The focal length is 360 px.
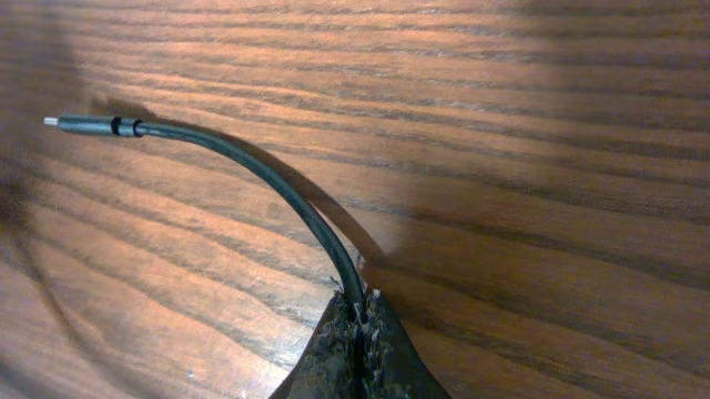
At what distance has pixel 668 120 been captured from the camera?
8.2 centimetres

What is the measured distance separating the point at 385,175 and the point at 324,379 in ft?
0.187

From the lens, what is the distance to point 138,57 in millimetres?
134

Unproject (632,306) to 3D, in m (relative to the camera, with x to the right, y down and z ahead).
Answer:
(0.064, 0.025, 0.082)

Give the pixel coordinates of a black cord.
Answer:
(266, 172)

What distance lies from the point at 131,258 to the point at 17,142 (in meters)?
0.082

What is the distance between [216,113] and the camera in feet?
0.397

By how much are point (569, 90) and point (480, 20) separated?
3.0cm

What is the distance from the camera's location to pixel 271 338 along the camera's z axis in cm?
10.9

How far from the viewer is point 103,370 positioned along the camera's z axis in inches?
5.06

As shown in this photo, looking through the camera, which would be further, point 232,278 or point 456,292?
point 232,278

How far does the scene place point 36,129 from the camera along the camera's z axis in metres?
0.149

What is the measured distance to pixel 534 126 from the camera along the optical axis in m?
0.091

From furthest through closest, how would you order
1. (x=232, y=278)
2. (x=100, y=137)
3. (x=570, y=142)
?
(x=100, y=137)
(x=232, y=278)
(x=570, y=142)

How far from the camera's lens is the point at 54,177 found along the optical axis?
5.64 inches

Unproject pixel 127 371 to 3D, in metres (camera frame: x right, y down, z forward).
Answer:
(-0.079, 0.061, 0.125)

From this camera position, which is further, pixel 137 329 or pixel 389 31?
pixel 137 329

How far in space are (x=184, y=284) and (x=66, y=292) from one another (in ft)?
0.187
